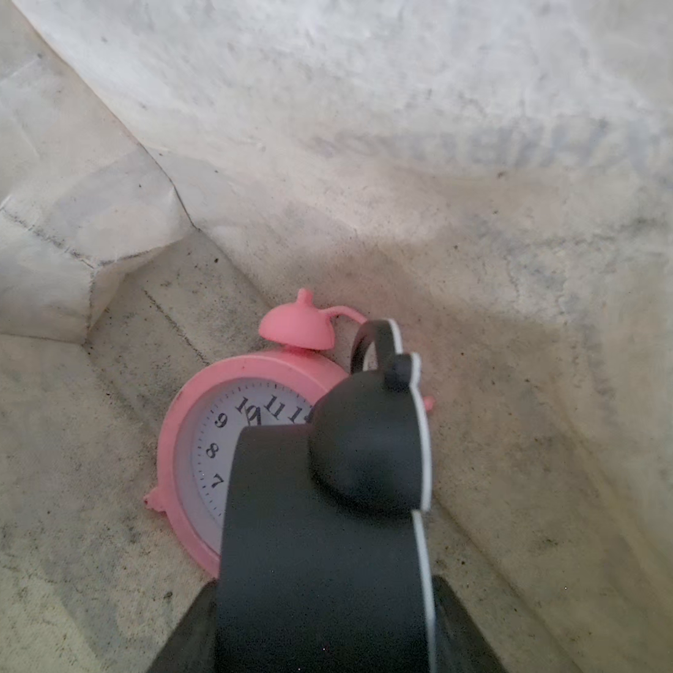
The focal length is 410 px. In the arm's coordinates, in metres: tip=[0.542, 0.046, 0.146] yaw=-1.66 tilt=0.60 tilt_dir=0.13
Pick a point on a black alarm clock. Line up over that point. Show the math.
Black alarm clock: at (320, 540)
Spot straight below the gripper: (325, 599)
Offset right in the picture ≈ 0.002 m
Offset up in the picture ≈ 0.016 m
Picture right, in the arm's axes = (cos(yaw), sin(yaw)) = (cos(-1.66), sin(-1.66)) = (-0.089, -0.996)
Picture up, in the arm's axes = (-sin(yaw), cos(yaw)) = (0.996, -0.089)
Move = offset right * picture right + offset up * picture up = 0.002 * (-0.089, -0.996) + 0.016 * (0.996, -0.089) = (0.016, -0.003) m
Target = tip + move = (0.542, 0.046) + (0.016, -0.003) = (0.558, 0.043) m
Length of the move = sqrt(0.016^2 + (-0.003)^2) = 0.016 m
Lined up before the move (within 0.02 m)? 0.016 < 0.02, so yes
